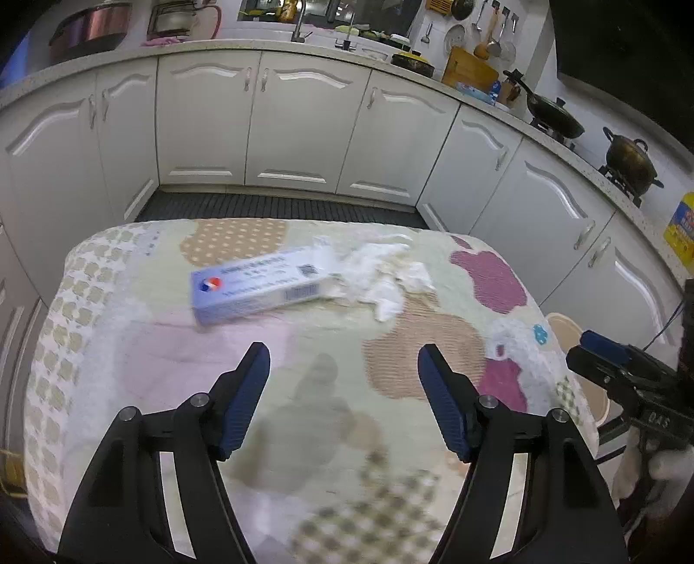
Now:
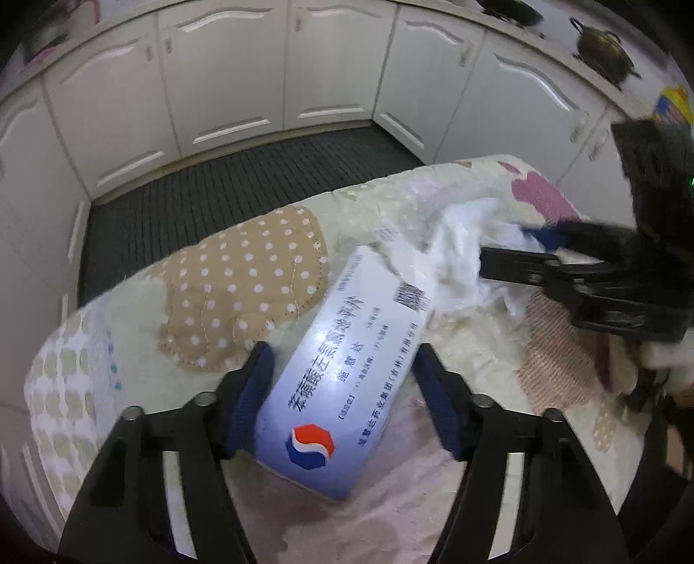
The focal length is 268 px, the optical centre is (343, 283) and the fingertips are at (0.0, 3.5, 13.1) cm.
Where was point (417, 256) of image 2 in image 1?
[332, 260]
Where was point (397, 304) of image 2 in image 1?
[296, 268]
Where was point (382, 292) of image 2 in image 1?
[295, 262]
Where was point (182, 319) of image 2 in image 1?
[194, 244]
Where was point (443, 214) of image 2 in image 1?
[362, 246]
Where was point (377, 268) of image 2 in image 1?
[304, 255]
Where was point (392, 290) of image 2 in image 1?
[301, 264]
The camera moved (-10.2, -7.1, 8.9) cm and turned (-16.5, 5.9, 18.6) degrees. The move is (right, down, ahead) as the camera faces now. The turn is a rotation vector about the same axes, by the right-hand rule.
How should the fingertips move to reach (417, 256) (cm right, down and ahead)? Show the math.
In image 1: (332, 260)
Lens distortion: small
Corrected for the turn = (332, 260) rotated by (16.5, -5.9, -18.6) degrees = (282, 189)
Parallax in x = 282 − 417 = -135 px
Pixels from centre = 282 − 343 = -61 px
Depth = (focal length × move right − pixels from centre × move ahead) / parallax = (268 × (-10.2) − (-61) × 8.9) / (-135) = (-2733.6 − (-542.9)) / (-135) = -2190.7 / (-135) = 16.2 cm
Right of the camera = (x − centre x) × depth / focal length = (417 − 343) × 16.2 / 268 = 4.5 cm
Down from the camera = (y − centre y) × depth / focal length = (256 − 283) × 16.2 / 268 = -1.6 cm
Offset = (right, down, depth) − fingertips = (4.5, -1.6, 16.2) − (0.0, 3.5, 13.1) = (4.5, -5.1, 3.1) cm
Would closing now pinch that exact spot? no
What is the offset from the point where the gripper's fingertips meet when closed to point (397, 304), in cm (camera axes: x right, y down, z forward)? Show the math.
In image 1: (296, 268)
Lens distortion: small
Corrected for the turn = (296, 268) rotated by (16.5, -5.9, -18.6) degrees = (248, 209)
Parallax in x = 248 − 397 = -149 px
Pixels from centre = 248 − 343 = -95 px
Depth = (focal length × move right − pixels from centre × move ahead) / parallax = (268 × (-10.2) − (-95) × 8.9) / (-149) = (-2733.6 − (-845.5)) / (-149) = -1888.1 / (-149) = 12.7 cm
Right of the camera = (x − centre x) × depth / focal length = (397 − 343) × 12.7 / 268 = 2.6 cm
Down from the camera = (y − centre y) × depth / focal length = (304 − 283) × 12.7 / 268 = 1.0 cm
Offset = (right, down, depth) − fingertips = (2.6, 1.0, 12.7) − (0.0, 3.5, 13.1) = (2.6, -2.5, -0.4) cm
Would closing now pinch that exact spot? no
